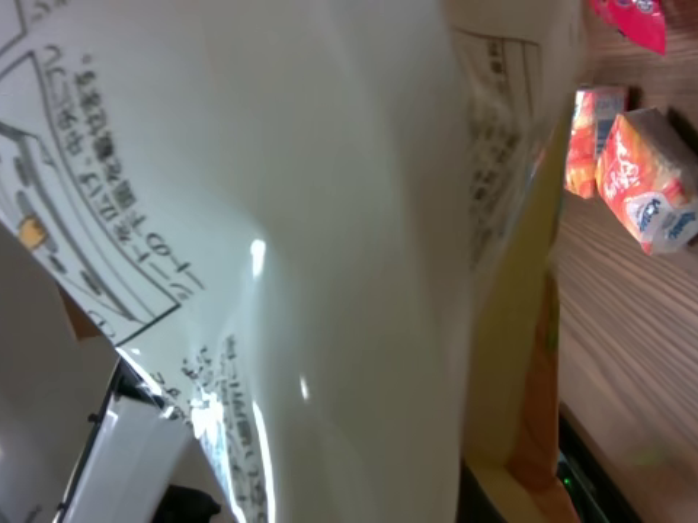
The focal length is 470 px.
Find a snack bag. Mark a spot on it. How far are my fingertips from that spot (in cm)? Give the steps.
Where the fingertips would meet: pixel (379, 433), depth ≈ 9.5 cm
Snack bag: pixel (662, 193), depth ≈ 24.6 cm
Forward = object depth − fingertip depth = 24.6 − 9.5 = 15.1 cm
Right of the fingertips ≈ 14.8 cm
Down from the fingertips ≈ -7.0 cm
Straight-line distance = √(forward² + right² + down²) = √(15.1² + 14.8² + (-7.0)²) = 22.3 cm
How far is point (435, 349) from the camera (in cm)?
6.9
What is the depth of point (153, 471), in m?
0.300
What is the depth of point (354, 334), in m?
0.067
